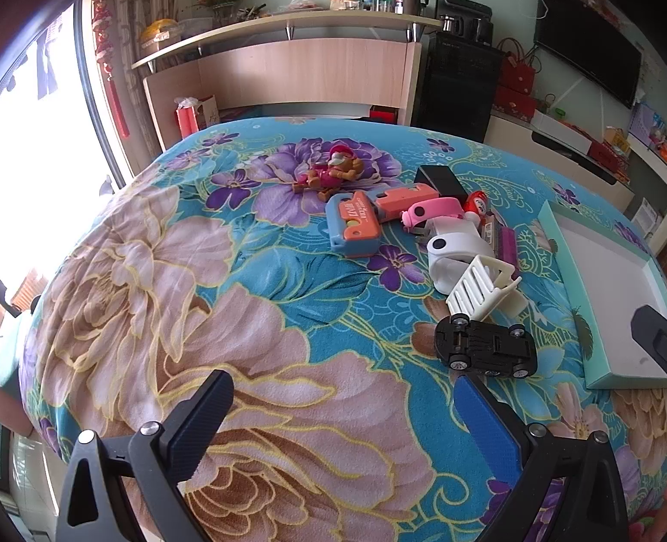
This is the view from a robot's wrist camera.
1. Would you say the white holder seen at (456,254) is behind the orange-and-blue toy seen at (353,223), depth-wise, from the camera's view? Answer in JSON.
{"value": false}
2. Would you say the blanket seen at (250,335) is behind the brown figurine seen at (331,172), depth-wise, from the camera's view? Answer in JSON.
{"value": false}
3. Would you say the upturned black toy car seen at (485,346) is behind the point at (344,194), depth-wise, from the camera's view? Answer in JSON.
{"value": false}
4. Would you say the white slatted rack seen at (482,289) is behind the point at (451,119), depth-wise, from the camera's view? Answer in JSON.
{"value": false}
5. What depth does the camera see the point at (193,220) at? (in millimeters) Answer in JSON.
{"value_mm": 250}
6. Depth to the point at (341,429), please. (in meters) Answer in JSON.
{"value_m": 0.127}
